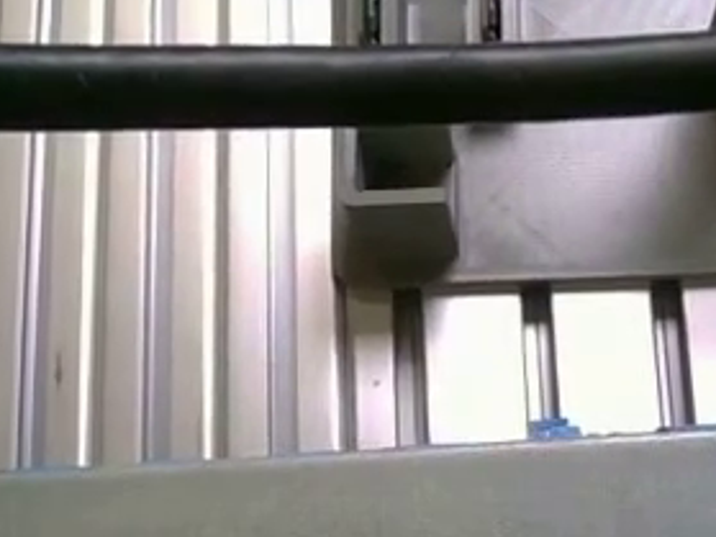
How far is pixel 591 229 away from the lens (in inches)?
12.06

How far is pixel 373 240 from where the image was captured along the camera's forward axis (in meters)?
0.295

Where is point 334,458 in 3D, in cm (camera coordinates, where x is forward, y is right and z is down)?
(12.5, -0.3, 2.4)

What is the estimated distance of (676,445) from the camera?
11.9 cm

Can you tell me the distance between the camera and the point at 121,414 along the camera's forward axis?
0.312 metres

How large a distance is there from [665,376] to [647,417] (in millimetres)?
14

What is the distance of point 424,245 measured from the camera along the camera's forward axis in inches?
11.70

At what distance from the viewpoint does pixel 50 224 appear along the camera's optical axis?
338mm

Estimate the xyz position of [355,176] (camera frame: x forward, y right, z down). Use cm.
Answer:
(28.7, 0.0, -2.5)

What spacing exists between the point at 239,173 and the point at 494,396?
109 mm

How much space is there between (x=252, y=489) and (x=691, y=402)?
0.198 metres

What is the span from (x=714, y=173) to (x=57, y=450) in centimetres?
21.7

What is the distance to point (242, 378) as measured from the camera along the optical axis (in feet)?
1.019

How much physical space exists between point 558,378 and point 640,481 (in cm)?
18.1

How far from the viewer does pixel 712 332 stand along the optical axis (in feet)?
0.967

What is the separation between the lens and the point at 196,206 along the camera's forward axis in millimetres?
333

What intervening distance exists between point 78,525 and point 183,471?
0.015 metres

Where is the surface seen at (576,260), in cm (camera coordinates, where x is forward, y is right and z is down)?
(30.5, 6.6, -0.2)
